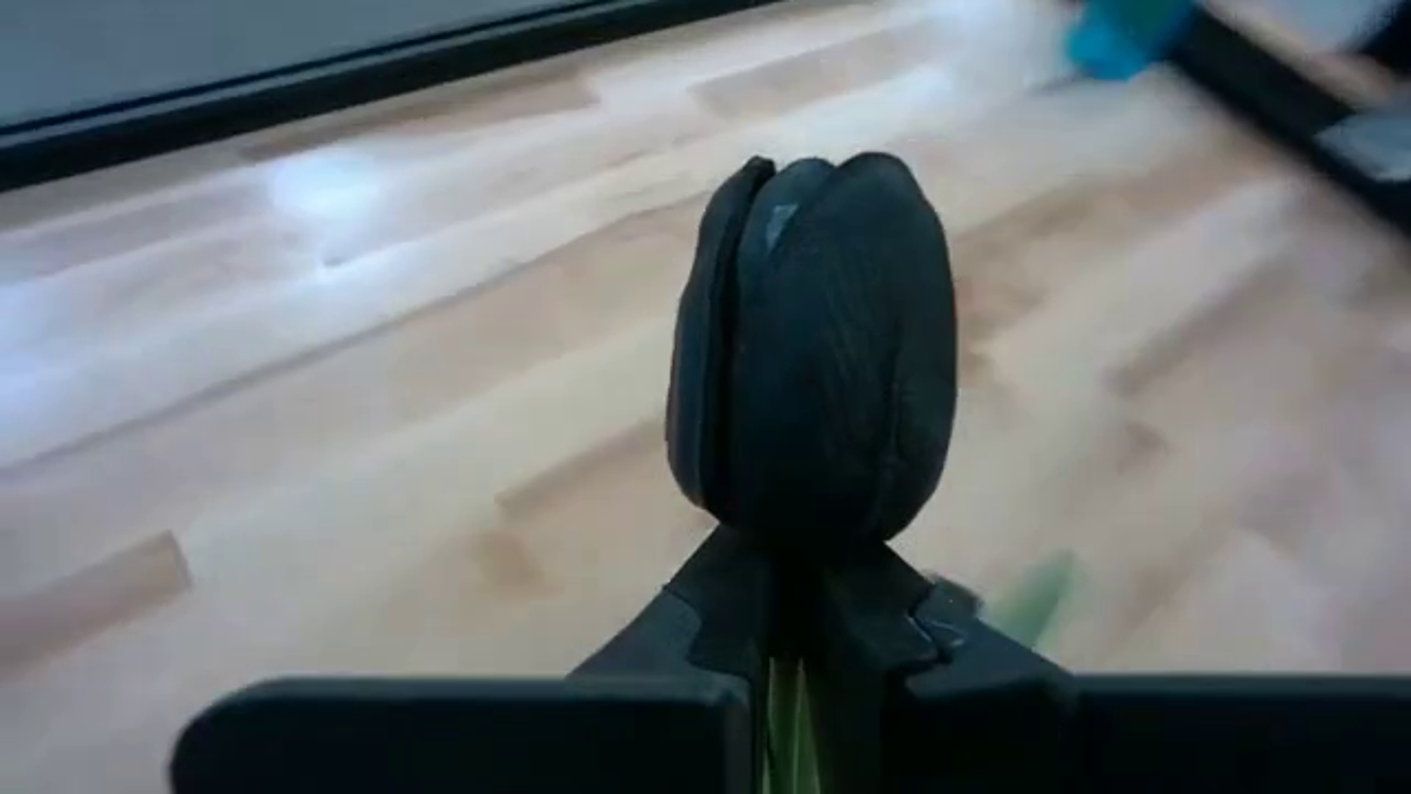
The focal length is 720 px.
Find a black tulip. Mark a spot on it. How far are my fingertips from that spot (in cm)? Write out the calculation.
Where the fingertips would meet: at (778, 529), depth ≈ 11.0 cm
Black tulip: at (810, 404), depth ≈ 8.8 cm
Ahead = object depth - fingertip depth = 8.8 - 11.0 = -2.2 cm
Right of the fingertips ≈ 0.2 cm
Down from the fingertips ≈ -1.9 cm
Distance = √(ahead² + right² + down²) = √((-2.2)² + 0.2² + (-1.9)²) = 2.9 cm
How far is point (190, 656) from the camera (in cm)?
21.9
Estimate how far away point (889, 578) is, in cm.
7.7
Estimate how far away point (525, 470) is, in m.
0.270
